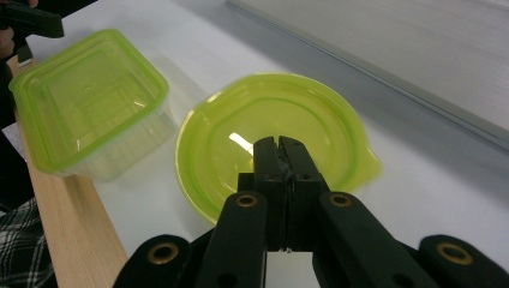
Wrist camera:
- Is the green lid seen at [274, 105] nearer the camera than the container seen at [90, 95], or is it the reverse?
= green lid
- How wide does the hand have to open to take the container seen at [90, 95] in cm? Number only.
= 11.5
- How far are the green lid seen at [274, 105] and the container seen at [90, 95] from each other in cm? Number only.
= 22.8
